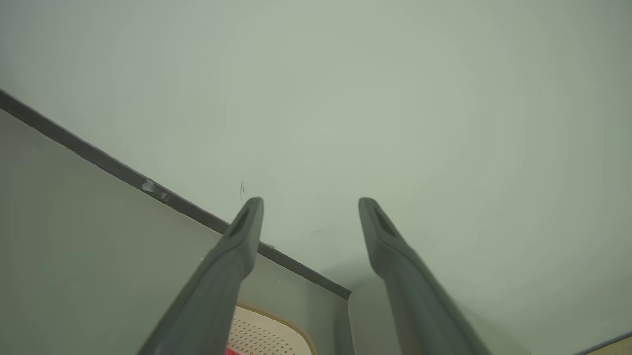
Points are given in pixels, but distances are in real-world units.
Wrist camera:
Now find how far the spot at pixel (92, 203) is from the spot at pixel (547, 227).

124.5 cm

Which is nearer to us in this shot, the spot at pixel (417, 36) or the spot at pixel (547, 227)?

the spot at pixel (417, 36)

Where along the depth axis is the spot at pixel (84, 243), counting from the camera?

44.1 cm

